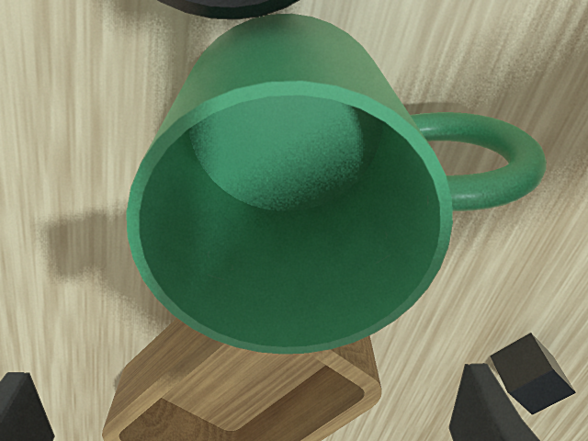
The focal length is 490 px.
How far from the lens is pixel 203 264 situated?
157 mm

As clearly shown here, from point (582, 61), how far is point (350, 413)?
0.587 ft

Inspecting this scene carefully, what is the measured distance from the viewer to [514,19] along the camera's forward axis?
0.174 metres

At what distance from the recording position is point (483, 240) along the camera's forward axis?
225 millimetres

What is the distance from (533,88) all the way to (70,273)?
0.215 m

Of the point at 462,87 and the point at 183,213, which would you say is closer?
the point at 183,213

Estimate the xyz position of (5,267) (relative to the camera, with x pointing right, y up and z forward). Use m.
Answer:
(-0.134, -0.022, 0.225)

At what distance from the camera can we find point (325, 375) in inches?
10.11

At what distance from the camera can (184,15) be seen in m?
0.170

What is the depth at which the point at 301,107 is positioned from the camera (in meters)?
0.184

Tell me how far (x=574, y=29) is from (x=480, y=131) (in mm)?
58

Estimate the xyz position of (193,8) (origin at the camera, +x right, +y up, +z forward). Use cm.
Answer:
(-2.9, 6.0, 13.8)

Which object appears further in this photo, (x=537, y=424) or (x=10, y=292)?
(x=537, y=424)

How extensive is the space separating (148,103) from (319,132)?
6.6 cm

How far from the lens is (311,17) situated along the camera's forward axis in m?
0.169

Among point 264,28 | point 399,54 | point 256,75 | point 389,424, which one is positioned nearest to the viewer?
point 256,75

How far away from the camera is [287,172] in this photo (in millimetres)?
199
